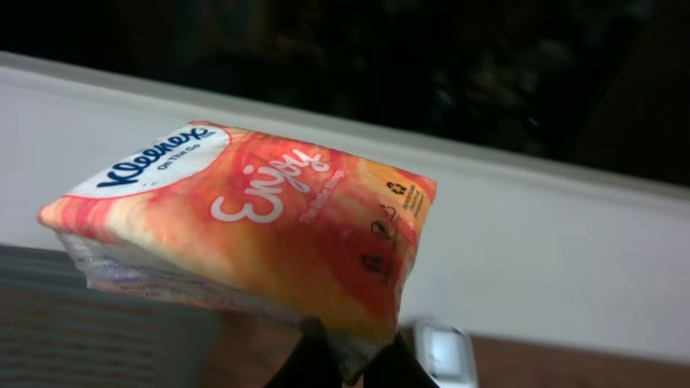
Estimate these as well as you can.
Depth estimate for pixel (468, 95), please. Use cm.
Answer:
Around 53.0 cm.
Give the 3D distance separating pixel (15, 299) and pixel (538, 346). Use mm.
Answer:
~855 mm
